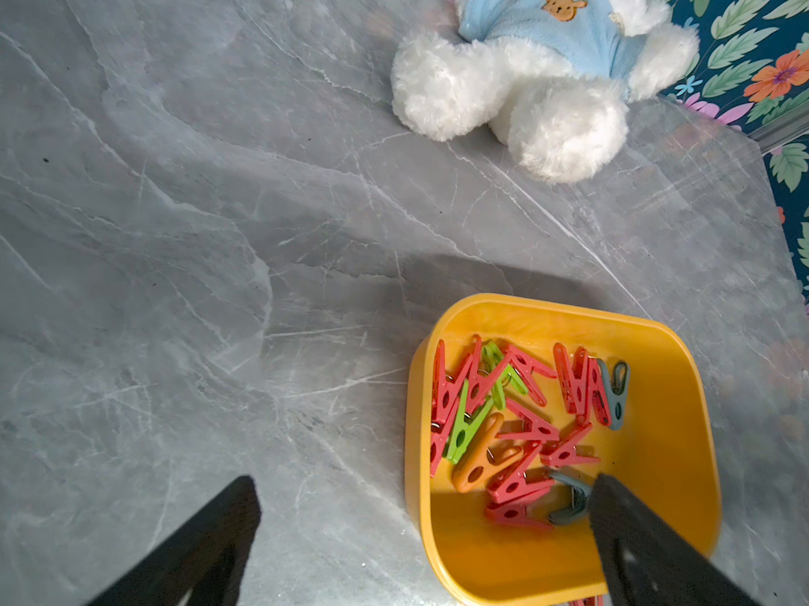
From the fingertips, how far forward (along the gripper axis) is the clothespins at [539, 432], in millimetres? Around 140mm to go.
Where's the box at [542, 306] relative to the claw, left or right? Right, as far as I can tell.
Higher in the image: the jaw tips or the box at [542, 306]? The box at [542, 306] is higher in the image.
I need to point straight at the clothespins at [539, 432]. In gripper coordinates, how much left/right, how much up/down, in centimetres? It's 8.6cm right and 12.9cm down in the gripper's frame.
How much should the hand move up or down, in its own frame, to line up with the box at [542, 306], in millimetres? For the arm to point straight at the box at [542, 306], its up/down shift in the gripper frame is 28mm down.
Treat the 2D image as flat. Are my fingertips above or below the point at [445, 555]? The fingertips appear above the point at [445, 555] in the 2D image.
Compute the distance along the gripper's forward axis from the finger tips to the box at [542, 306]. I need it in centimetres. 15.1cm or so.
